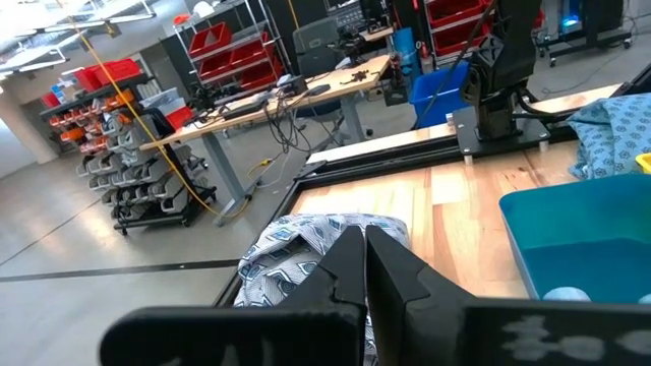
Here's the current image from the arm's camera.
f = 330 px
Prompt: Which has more distance from the camera: pixel (46, 280) or pixel (578, 250)?
Response: pixel (46, 280)

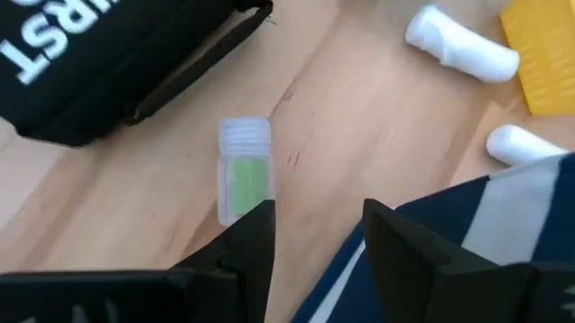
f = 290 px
Prompt: Which has more distance from the camera: pixel (236, 206) or pixel (460, 52)?
Response: pixel (460, 52)

